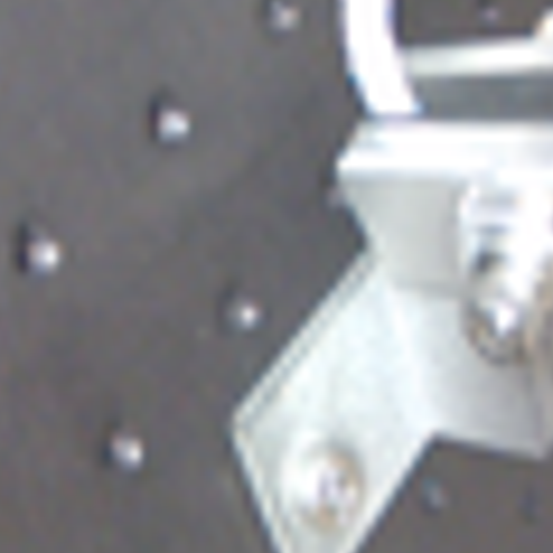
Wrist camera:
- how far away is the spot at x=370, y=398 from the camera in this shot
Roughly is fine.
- ~16 centimeters.
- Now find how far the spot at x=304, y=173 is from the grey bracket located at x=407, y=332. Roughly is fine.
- ~3 centimeters.
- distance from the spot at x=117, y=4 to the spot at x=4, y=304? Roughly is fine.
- ~3 centimeters.
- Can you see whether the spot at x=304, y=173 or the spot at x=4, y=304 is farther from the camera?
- The spot at x=304, y=173.
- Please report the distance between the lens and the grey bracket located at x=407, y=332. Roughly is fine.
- ~17 centimeters.
